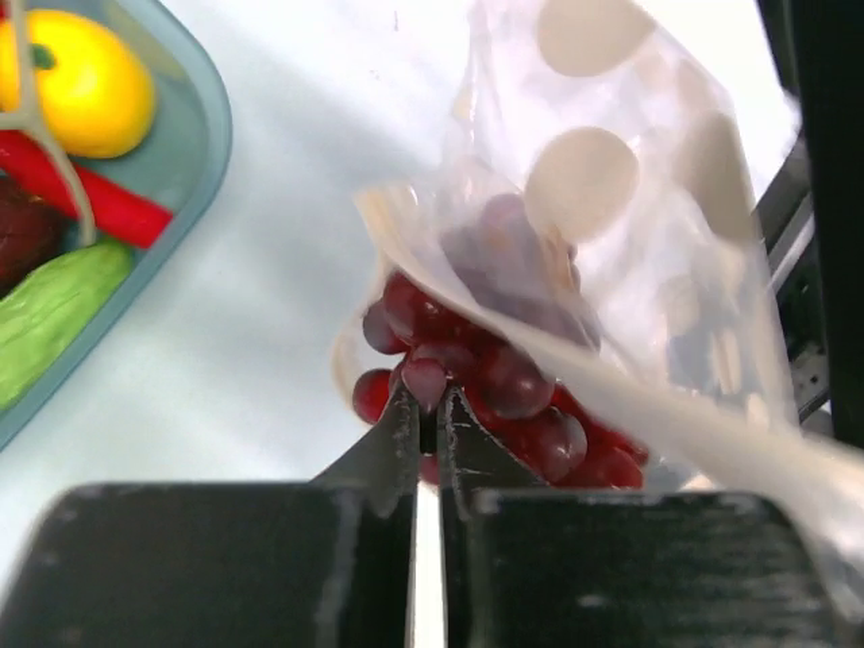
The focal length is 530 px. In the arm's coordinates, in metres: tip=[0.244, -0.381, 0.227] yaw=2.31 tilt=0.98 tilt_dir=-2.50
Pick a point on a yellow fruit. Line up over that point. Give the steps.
Yellow fruit: pixel (81, 84)
Going straight down, the gripper lands at: (389, 382)
Error right in the image ≈ -0.170 m
Error up in the image ≈ 0.159 m
Image right, in the arm's axes = (cos(yaw), sin(yaw)) = (cos(2.31), sin(2.31)) = (-0.674, 0.739)
Image up, in the arm's axes = (-sin(yaw), cos(yaw)) = (-0.739, -0.674)
Move = error right × image right + error up × image up = -0.170 × (-0.674, 0.739) + 0.159 × (-0.739, -0.674) = (-0.003, -0.233) m
New position = tip + move = (0.244, -0.381) + (-0.003, -0.233) = (0.241, -0.614) m
Distance to move = √((-0.003)² + (-0.233)²) = 0.233 m
Lined up to begin with (within 0.02 m)? 0.233 ≥ 0.02, so no
